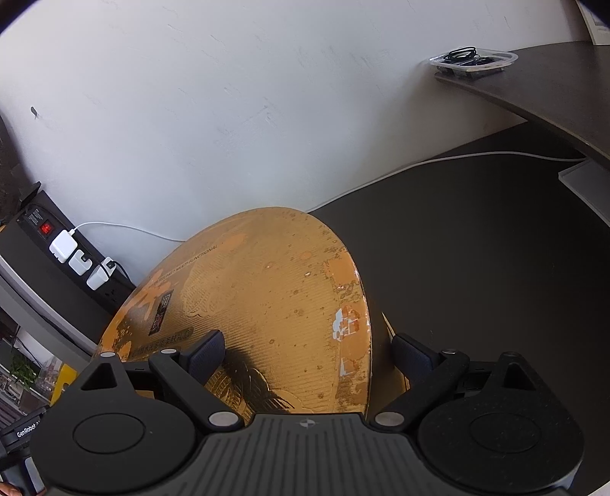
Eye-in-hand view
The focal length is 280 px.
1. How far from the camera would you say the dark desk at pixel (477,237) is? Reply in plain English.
Estimated at 26.8 cm.
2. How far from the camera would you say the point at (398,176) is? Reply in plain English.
It's 42.3 cm away.
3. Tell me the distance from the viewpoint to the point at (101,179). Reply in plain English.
I'd estimate 42.2 cm.
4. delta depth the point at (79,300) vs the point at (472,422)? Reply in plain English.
41.4 cm.
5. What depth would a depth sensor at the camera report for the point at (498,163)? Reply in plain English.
Approximately 31.8 cm.
